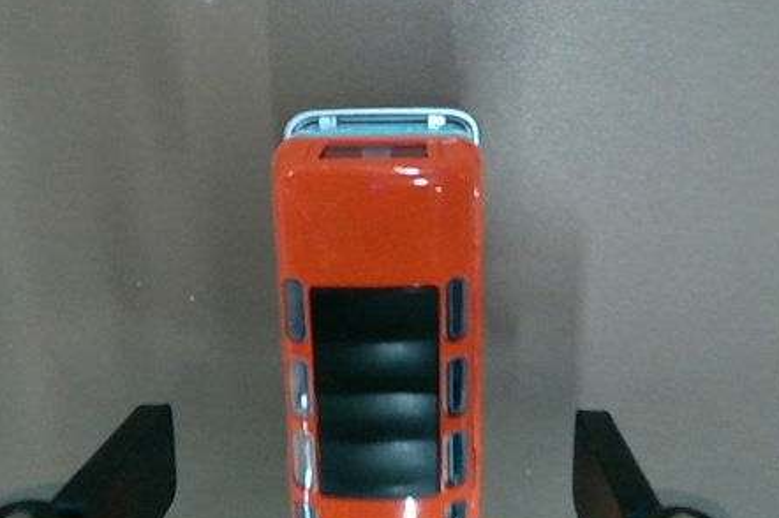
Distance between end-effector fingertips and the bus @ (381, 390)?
2.7 cm from the fingertips.

